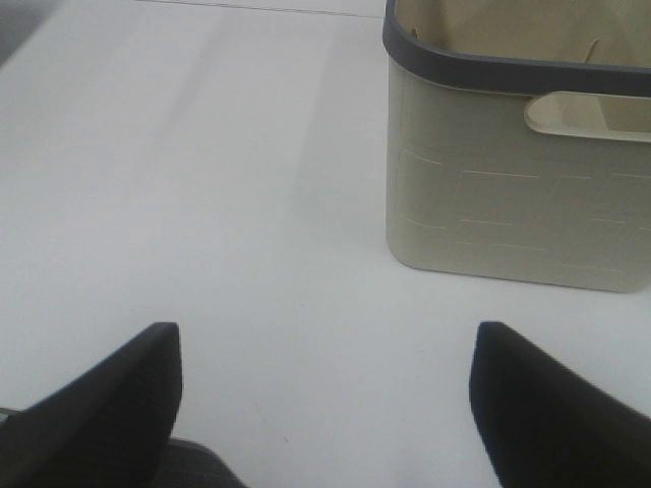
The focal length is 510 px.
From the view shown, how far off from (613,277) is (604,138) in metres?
0.154

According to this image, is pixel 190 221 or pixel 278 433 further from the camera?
pixel 190 221

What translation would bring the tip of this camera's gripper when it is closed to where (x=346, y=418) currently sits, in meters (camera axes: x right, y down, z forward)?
(0.014, 0.101, 0.232)

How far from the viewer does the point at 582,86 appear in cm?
25.8

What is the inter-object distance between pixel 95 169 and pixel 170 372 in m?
0.454

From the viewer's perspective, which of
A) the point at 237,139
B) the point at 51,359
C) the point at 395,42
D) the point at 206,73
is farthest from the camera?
the point at 206,73

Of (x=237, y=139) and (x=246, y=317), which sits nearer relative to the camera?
(x=246, y=317)

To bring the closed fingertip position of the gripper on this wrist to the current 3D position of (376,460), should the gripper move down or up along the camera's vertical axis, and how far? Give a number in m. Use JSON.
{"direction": "down", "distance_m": 0.122}

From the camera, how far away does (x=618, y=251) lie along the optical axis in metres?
0.366

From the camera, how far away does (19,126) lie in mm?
553

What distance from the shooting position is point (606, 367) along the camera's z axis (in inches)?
14.72

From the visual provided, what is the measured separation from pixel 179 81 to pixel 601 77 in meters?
0.476

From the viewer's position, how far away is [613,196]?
1.053 feet

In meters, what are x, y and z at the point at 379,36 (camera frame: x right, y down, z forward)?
(0.070, -0.246, 0.661)

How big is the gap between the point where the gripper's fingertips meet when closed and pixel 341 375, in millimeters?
264

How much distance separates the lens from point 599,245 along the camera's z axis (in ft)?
1.192

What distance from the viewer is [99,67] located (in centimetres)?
62.1

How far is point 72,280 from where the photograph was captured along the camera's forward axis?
428 millimetres

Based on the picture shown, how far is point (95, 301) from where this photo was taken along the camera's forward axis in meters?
0.415

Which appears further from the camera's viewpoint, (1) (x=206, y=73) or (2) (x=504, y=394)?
(1) (x=206, y=73)

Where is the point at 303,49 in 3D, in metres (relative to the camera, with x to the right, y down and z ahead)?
(-0.028, -0.223, 0.642)

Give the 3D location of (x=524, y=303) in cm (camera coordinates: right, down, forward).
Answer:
(15.8, 6.1, 40.8)

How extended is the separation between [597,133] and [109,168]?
43.1cm

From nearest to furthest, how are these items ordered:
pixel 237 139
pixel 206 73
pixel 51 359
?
pixel 51 359, pixel 237 139, pixel 206 73

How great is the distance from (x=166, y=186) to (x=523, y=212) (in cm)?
32.5

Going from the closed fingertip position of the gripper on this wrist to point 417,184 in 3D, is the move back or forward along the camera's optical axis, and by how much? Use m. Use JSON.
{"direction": "forward", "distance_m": 0.225}

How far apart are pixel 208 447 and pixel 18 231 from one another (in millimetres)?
271
